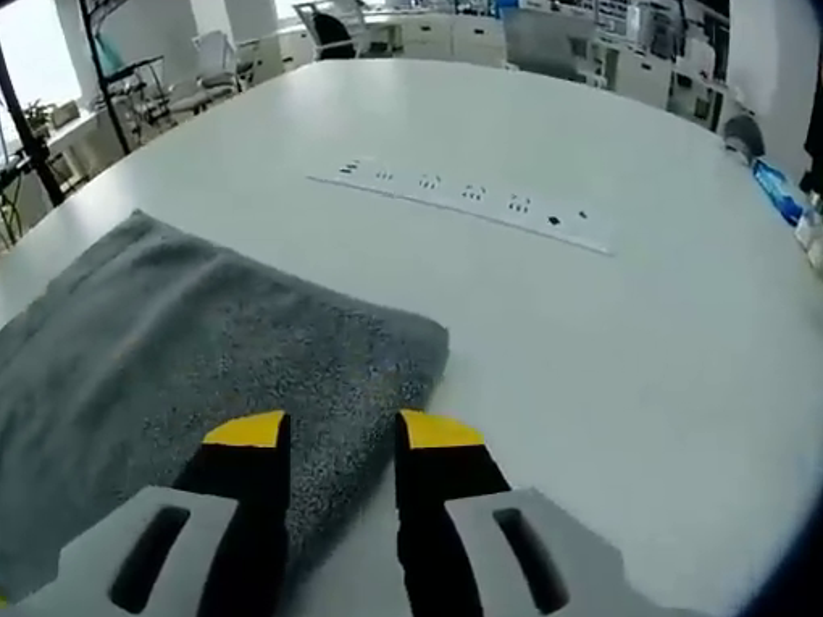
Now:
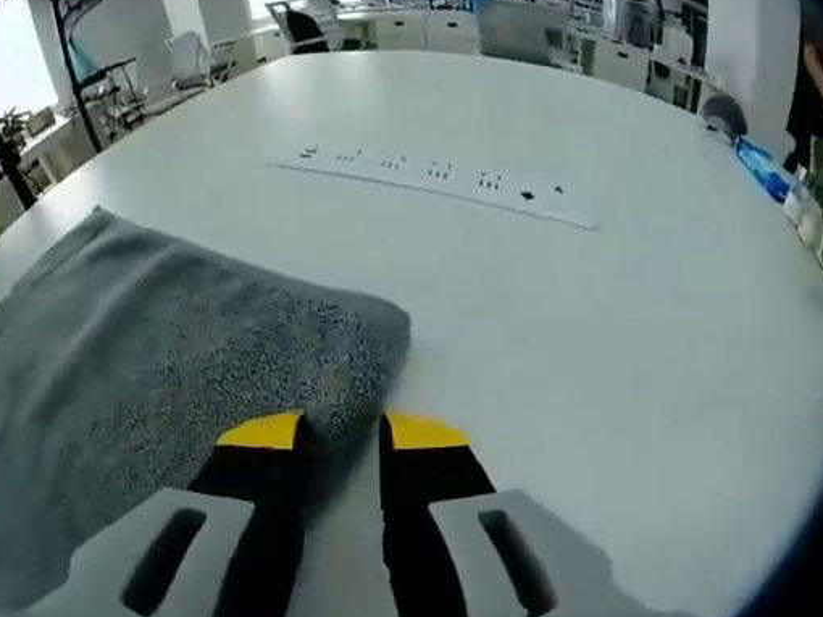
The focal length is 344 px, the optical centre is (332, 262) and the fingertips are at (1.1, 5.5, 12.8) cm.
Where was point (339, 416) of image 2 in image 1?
[387, 418]
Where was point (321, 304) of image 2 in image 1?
[370, 319]
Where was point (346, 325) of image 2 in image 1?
[392, 338]
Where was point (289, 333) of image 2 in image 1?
[339, 344]
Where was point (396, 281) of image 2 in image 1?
[435, 299]
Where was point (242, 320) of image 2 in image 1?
[295, 332]
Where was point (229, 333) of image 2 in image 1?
[283, 343]
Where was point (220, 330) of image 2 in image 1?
[273, 340]
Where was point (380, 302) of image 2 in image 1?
[423, 319]
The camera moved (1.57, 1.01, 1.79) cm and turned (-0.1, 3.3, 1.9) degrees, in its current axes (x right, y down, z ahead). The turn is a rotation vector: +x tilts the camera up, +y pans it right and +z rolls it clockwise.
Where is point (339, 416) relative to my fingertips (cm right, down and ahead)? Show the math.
Same point in image 1: (387, 418)
Lens distortion: too large to triangulate
Depth by eye ≈ 12.4 cm
Right of the camera ≈ 0.2 cm
Down from the camera ≈ 6.0 cm
From the fingertips = (right, down, depth) − fingertips = (0.2, 6.0, 12.4) − (1.1, 5.5, 12.8) = (-0.9, 0.5, -0.4) cm
Would the fingertips close on that exact spot? yes
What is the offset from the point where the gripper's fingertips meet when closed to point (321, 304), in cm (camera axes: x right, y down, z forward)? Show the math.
Same point in image 1: (370, 319)
Lens distortion: small
Without the rotation = (370, 319) rotated by (0.1, -3.3, -1.9) degrees = (352, 317)
Shift in x = 352 − 321 = 31 px
Pixels from centre = 352 − 332 = 20 px
Depth = (focal length × move right − pixels from centre × move ahead) / shift = (344 × 1.57 − 20 × 1.79) / 31 = (540.08 − 35.8) / 31 = 504.28 / 31 = 16.3 cm
Right of the camera = (x − centre x) × depth / focal length = (321 − 332) × 16.3 / 344 = -0.5 cm
Down from the camera = (y − centre y) × depth / focal length = (304 − 262) × 16.3 / 344 = 2.0 cm
From the fingertips = (right, down, depth) − fingertips = (-0.5, 2.0, 16.3) − (1.1, 5.5, 12.8) = (-1.6, -3.5, 3.5) cm
Would the fingertips close on that exact spot? no
